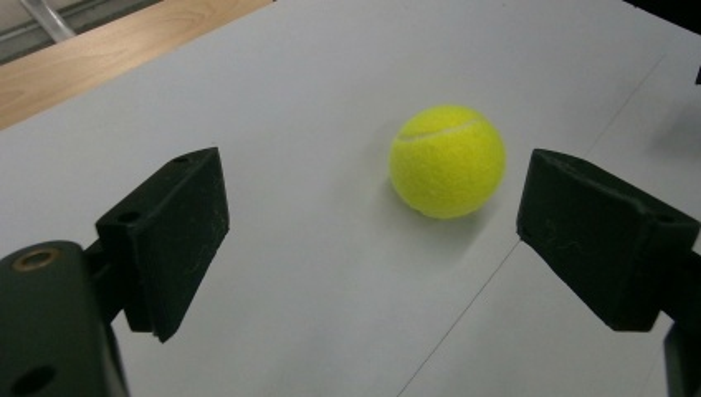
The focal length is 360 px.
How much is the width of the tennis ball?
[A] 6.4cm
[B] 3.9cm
[A]
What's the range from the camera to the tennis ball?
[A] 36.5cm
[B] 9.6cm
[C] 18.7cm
[C]
